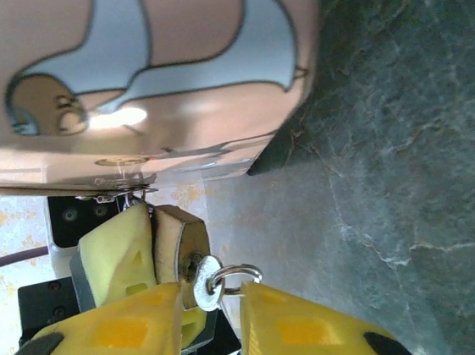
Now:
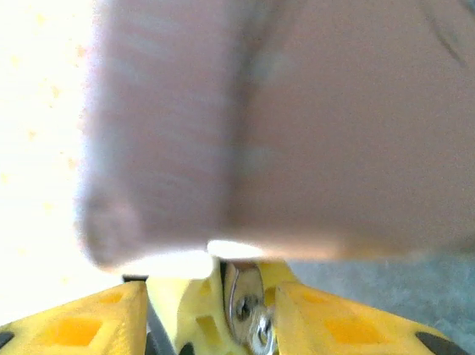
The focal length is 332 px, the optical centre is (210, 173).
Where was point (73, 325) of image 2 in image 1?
on the gripper
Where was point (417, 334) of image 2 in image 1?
on the gripper
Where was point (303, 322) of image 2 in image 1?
on the gripper
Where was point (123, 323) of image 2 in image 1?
on the gripper
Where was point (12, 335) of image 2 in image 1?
on the gripper
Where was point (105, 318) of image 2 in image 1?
on the gripper
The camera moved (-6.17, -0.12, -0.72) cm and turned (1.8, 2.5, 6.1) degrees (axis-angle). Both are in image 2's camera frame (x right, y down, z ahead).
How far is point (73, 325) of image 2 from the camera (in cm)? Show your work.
Match in image 1: it moves with the camera, so can't triangulate
Estimated depth: about 7.1 cm
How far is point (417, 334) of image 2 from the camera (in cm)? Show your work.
Match in image 1: it moves with the camera, so can't triangulate
Estimated depth: about 6.2 cm
